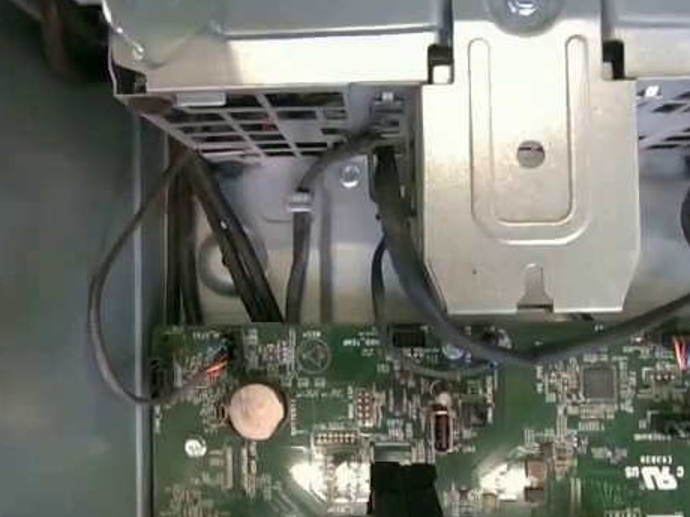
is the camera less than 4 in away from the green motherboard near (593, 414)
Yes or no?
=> no
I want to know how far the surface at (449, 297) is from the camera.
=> 5.2 in or so.
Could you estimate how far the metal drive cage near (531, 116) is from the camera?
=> The metal drive cage near (531, 116) sits about 5.2 in away.
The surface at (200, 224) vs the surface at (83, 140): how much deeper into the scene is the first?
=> Just about 1.7 in.
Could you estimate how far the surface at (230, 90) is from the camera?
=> Looks like 5.5 in.
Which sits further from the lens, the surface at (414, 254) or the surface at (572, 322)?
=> I'd go with the surface at (572, 322).
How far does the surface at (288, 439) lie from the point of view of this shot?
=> Close to 8.5 in.
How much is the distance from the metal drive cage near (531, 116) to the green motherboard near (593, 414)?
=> Roughly 5.0 in.
